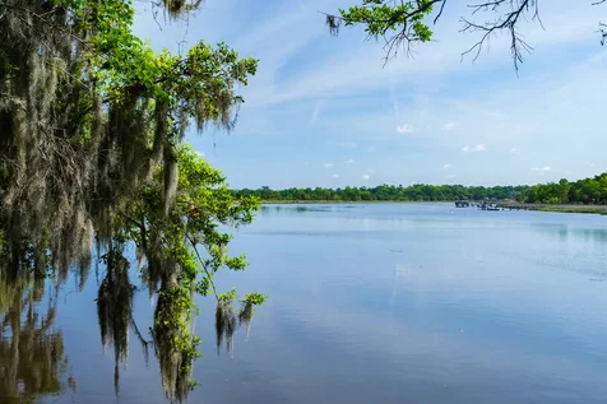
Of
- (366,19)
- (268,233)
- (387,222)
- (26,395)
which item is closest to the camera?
(366,19)

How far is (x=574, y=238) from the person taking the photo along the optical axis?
1914 inches

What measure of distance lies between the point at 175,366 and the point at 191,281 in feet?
5.09

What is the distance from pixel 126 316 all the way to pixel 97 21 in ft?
12.9

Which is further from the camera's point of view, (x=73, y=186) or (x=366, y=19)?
(x=73, y=186)

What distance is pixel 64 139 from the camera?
7.30 m

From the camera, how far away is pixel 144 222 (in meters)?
9.68

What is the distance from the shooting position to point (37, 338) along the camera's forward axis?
52.6 feet

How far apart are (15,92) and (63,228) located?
1657 mm

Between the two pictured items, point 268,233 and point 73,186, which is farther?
point 268,233

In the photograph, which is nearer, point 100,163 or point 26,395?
point 100,163

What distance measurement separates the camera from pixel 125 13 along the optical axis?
805cm

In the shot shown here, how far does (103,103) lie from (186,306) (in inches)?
118

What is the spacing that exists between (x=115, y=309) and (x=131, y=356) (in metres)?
6.91

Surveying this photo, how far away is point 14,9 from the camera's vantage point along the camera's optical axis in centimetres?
653

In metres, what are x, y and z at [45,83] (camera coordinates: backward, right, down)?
(-6.83, -2.92, -1.34)

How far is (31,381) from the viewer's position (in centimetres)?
1255

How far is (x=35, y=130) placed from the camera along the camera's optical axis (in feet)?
22.4

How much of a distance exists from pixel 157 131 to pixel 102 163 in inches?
32.5

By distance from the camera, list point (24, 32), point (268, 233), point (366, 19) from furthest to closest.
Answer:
point (268, 233) > point (24, 32) > point (366, 19)

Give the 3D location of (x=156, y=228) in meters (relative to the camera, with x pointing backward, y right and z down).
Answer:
(-8.75, -2.14, 0.39)

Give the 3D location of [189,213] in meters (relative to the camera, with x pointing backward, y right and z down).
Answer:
(-9.46, -1.80, 0.18)

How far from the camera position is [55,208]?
281 inches
